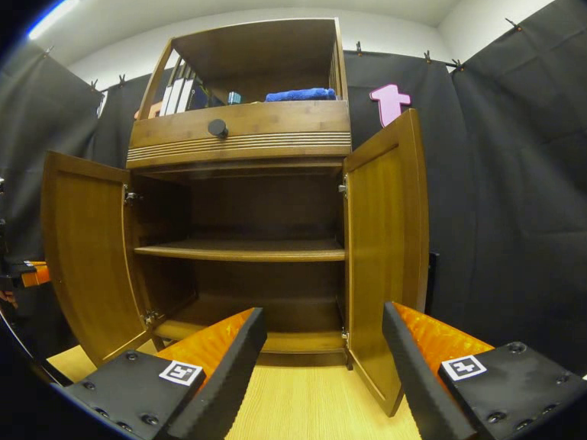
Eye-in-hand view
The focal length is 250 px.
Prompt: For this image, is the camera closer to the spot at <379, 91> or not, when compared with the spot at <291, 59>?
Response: nope

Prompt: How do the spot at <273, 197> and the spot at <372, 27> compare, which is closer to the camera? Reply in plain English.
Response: The spot at <273, 197>, I think.

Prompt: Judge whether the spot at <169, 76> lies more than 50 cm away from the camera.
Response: yep

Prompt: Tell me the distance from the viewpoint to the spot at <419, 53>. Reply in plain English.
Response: Somewhere near 112.1 cm.

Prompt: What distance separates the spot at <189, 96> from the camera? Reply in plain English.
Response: It's 61.8 cm away.

